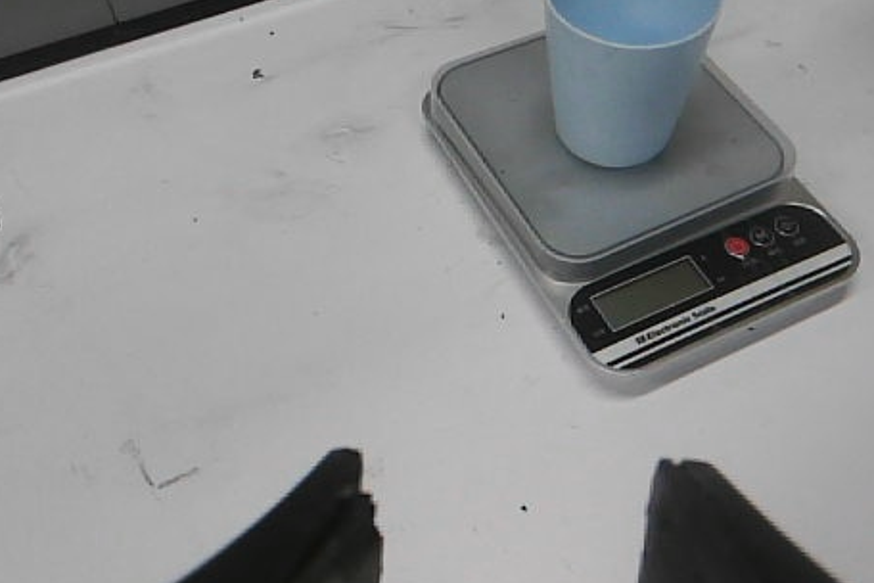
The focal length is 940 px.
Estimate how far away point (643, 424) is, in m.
0.41
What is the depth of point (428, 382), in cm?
42.0
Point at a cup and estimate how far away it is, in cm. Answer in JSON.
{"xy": [633, 0], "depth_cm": 43.3}
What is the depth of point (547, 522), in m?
0.38
